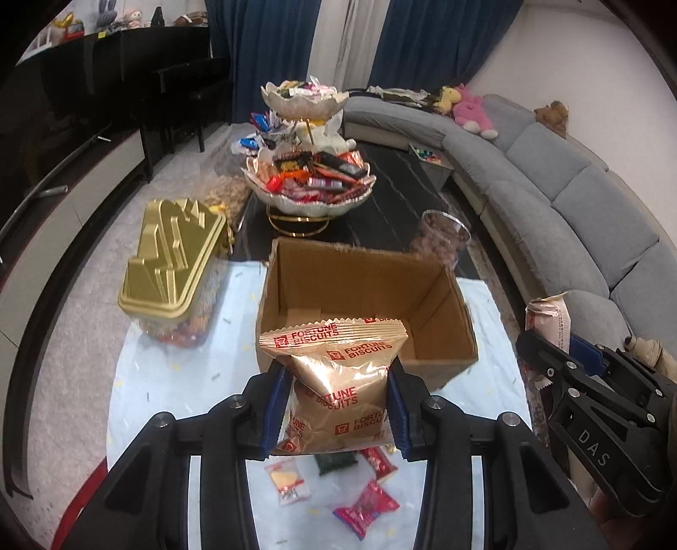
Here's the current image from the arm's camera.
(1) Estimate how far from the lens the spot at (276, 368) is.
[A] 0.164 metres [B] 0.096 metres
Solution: B
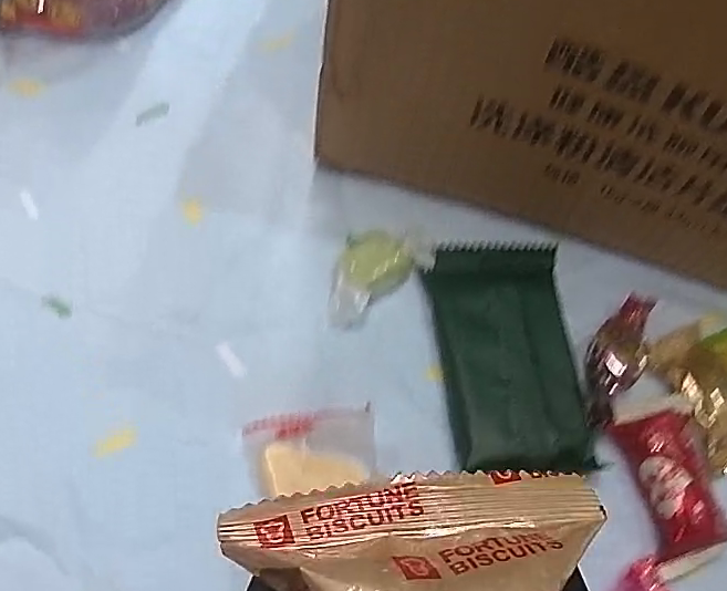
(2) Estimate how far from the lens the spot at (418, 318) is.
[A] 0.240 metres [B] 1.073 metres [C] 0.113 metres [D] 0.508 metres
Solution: A
